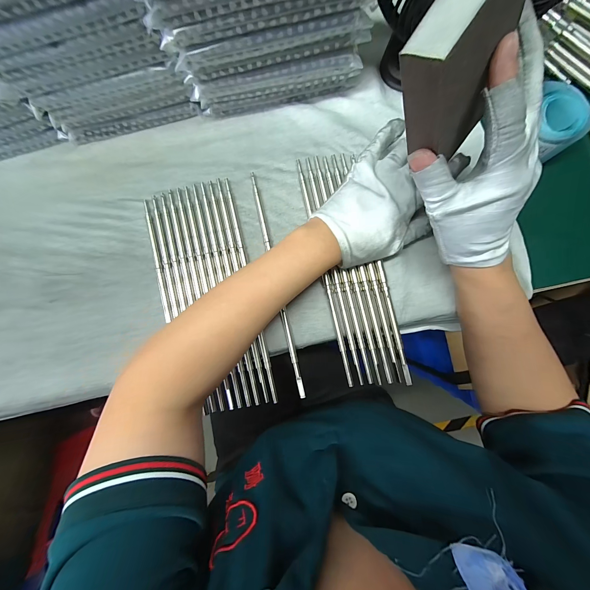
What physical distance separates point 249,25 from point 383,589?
1.358 feet

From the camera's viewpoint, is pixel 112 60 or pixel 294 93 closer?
pixel 112 60

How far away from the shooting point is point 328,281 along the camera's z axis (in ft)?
0.911

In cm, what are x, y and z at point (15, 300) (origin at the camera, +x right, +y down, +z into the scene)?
(-34.8, 0.7, 31.0)

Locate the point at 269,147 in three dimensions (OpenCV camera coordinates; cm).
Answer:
(-3.1, -17.9, 30.4)

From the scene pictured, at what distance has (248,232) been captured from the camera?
29.5 centimetres

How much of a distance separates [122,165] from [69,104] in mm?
67

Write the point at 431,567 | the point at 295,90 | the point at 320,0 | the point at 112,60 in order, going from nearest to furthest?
the point at 431,567 < the point at 320,0 < the point at 112,60 < the point at 295,90

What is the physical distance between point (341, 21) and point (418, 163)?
16.6 cm

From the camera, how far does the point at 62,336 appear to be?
1.027ft

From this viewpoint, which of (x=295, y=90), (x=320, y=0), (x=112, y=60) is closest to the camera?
(x=320, y=0)

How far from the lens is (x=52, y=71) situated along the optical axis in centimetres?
23.5

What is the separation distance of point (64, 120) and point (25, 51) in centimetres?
7.9

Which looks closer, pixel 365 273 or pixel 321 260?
pixel 321 260

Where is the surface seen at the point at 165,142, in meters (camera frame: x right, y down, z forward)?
(-0.167, -0.195, 0.320)

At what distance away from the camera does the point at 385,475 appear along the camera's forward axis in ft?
0.613

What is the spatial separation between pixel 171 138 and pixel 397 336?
368 mm

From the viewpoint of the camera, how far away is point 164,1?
0.636 ft

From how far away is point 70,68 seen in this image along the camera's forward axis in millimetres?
237

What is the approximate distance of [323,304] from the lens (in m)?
0.284

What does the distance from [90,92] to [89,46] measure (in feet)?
0.164

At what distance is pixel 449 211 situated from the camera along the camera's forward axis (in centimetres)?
18.6
